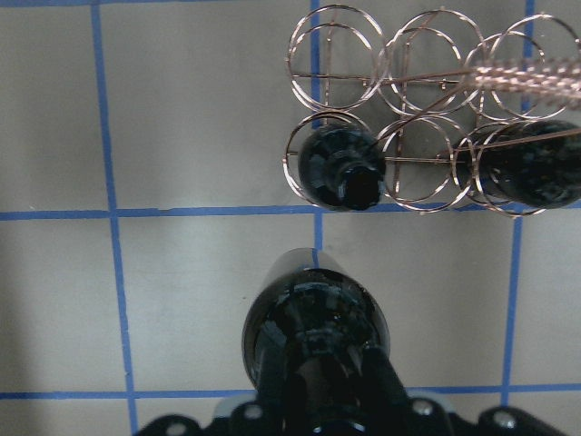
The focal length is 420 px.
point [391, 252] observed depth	51 cm
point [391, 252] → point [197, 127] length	27 cm
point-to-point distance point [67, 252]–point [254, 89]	30 cm
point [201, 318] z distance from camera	52 cm
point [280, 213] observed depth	50 cm
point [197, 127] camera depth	48 cm
